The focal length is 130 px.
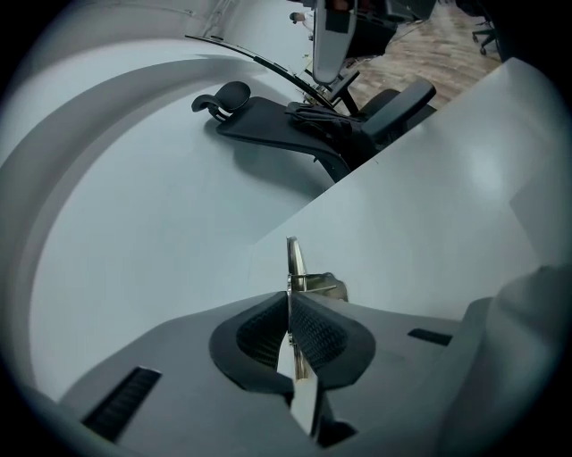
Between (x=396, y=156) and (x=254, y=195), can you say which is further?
(x=254, y=195)

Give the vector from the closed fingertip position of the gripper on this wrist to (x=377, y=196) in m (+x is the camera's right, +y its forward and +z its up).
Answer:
(0.092, 0.021, 0.088)

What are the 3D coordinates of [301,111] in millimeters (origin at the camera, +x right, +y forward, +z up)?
(61, 452, 481)

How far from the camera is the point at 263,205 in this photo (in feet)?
1.613

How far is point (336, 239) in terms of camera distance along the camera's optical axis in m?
0.165

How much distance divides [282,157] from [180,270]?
2.315 feet

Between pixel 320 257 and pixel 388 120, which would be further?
pixel 388 120

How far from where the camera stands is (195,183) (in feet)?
1.215

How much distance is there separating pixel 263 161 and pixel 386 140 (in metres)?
0.508

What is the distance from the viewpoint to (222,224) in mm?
376

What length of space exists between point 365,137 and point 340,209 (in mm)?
347

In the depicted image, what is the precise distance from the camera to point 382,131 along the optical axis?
0.290m

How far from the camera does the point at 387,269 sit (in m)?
0.102

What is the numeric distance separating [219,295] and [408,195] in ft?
1.304

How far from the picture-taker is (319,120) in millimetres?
445

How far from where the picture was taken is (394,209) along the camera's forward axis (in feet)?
0.366

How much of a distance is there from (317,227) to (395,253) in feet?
0.380

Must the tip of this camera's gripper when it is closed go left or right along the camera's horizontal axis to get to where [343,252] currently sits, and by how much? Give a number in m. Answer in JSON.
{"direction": "right", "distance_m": 0.058}

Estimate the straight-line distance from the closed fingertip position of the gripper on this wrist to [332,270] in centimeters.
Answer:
6.4

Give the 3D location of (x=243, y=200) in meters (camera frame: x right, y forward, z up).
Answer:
(-0.150, 0.450, 0.095)

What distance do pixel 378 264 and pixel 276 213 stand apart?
0.430m

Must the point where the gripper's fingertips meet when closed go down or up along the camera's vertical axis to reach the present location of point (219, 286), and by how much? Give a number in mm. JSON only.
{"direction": "down", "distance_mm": 96}

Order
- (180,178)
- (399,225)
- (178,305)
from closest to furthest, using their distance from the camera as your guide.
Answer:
(399,225) → (178,305) → (180,178)

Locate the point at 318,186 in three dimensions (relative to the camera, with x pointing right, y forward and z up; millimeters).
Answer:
(194, 792, 249)

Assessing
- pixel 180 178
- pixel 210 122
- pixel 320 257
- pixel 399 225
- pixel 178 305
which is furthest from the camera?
pixel 210 122

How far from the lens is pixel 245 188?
18.72 inches

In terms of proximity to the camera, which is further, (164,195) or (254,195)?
(254,195)
